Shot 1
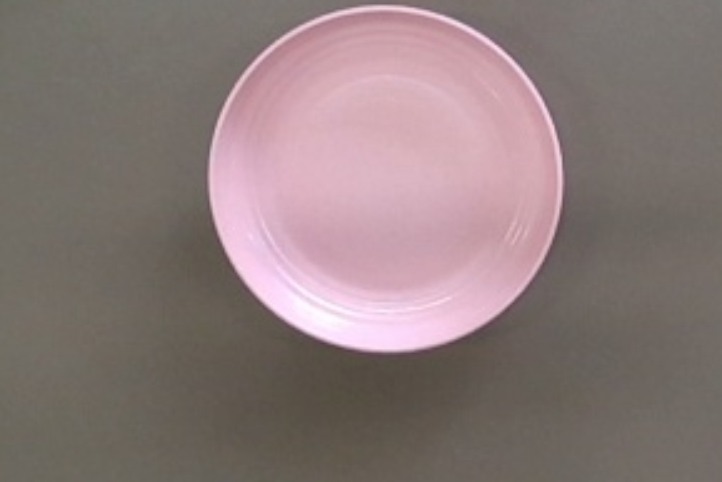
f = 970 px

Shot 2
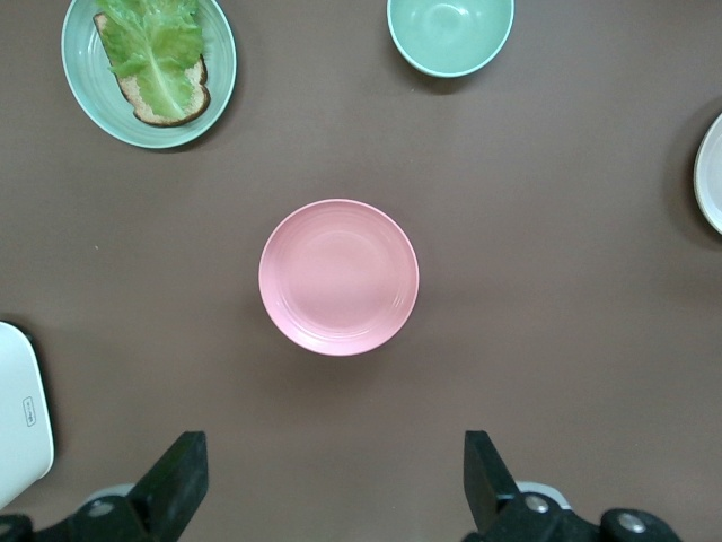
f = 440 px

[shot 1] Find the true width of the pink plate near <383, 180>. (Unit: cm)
19.8 cm.

